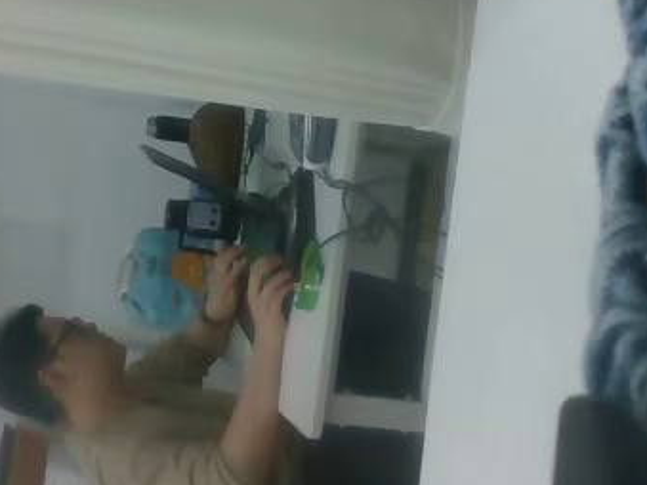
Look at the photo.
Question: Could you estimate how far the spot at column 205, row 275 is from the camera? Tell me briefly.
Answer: Maybe 251.8 cm.

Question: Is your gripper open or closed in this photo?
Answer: I can't tell, because no gripper is clearly visible in this view.

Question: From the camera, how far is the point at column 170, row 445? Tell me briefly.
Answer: That's 199.0 cm.

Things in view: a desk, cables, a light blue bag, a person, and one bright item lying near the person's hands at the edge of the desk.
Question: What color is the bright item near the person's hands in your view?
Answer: Green

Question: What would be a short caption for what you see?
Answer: Person working at a cluttered desk

